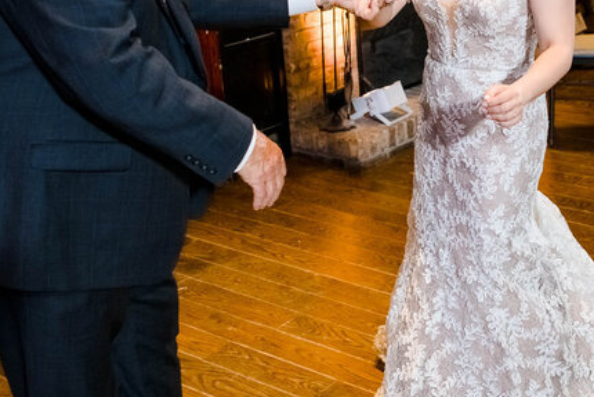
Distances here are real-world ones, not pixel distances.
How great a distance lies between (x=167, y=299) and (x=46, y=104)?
2.20 ft

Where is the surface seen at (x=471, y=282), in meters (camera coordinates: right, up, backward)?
(0.48, -0.23, -2.67)

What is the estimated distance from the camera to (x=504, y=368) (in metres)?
2.68

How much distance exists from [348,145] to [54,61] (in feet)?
11.4

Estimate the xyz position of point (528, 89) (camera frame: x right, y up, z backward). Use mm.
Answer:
(568, 267, -2358)

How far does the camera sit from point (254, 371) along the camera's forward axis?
3.27 m

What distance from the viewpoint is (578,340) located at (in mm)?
2717

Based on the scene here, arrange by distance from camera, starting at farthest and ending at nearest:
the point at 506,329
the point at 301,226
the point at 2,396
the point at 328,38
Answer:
1. the point at 328,38
2. the point at 301,226
3. the point at 2,396
4. the point at 506,329

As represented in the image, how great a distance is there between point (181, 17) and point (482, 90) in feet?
3.22

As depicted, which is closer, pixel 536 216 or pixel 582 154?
pixel 536 216

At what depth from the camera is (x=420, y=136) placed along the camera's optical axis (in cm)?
282

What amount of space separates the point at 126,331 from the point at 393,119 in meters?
3.32

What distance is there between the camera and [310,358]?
3305 millimetres

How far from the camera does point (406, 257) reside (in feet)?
9.55

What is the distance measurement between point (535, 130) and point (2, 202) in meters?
1.42

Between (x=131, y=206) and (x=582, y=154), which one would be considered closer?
(x=131, y=206)

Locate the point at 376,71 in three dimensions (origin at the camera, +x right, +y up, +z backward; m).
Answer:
(0.49, 0.79, -6.05)

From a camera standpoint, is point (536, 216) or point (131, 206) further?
point (536, 216)

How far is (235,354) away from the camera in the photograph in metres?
3.39

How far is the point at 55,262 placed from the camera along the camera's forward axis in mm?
1932

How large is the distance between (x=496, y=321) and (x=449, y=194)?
1.21ft

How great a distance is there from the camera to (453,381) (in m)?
2.71

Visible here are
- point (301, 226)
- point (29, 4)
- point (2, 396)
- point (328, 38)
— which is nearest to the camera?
point (29, 4)
